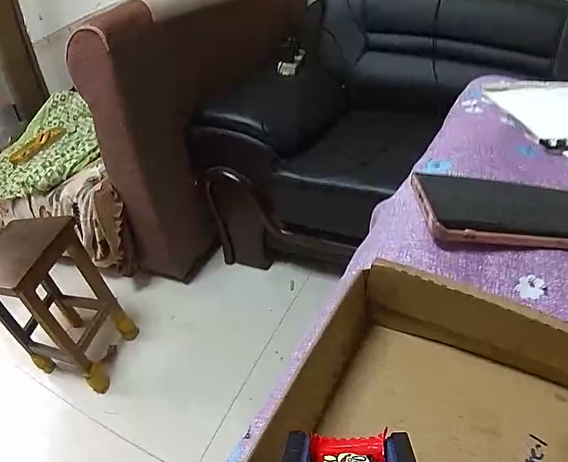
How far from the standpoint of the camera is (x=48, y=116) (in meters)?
2.01

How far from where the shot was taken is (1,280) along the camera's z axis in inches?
34.77

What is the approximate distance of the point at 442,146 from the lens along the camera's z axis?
0.35m

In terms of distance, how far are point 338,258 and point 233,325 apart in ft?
1.24

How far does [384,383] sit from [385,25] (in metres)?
1.34

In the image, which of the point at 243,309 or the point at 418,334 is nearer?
the point at 418,334

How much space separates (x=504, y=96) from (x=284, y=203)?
0.76 m

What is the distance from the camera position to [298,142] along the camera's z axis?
3.673 ft

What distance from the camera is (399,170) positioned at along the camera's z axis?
1014 millimetres

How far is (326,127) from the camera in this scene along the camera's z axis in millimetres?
1221

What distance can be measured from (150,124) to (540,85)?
0.93 m

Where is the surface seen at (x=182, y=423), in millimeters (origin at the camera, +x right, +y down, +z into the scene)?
(-287, 498, 997)

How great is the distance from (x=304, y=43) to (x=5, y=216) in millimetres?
1477

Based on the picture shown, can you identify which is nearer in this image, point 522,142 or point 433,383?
point 433,383

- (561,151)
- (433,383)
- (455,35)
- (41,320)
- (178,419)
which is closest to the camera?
(433,383)

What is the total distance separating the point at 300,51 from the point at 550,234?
132.8 centimetres

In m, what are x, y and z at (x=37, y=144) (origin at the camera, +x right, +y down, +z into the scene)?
(-1.240, -0.511, 1.791)

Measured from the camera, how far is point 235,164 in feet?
3.85

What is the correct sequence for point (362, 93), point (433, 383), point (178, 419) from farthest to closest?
point (362, 93) > point (178, 419) > point (433, 383)

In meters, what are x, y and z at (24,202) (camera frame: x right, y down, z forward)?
(-1.088, -0.190, 1.487)

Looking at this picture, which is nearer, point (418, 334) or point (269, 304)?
point (418, 334)

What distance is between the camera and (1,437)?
3.418 feet

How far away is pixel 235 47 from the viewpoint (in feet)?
4.05
